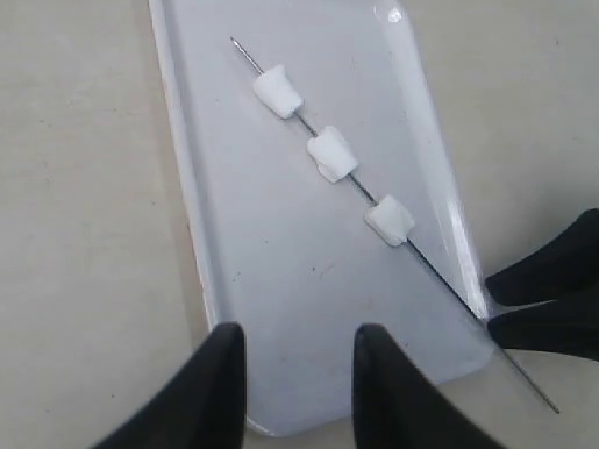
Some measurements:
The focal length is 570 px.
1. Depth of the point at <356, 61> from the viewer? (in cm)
36.8
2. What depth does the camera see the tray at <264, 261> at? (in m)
0.283
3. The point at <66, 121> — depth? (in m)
0.248
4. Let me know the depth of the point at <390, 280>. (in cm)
32.8
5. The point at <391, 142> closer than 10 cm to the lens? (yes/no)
No.
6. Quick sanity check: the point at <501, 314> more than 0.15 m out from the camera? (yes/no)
Yes.
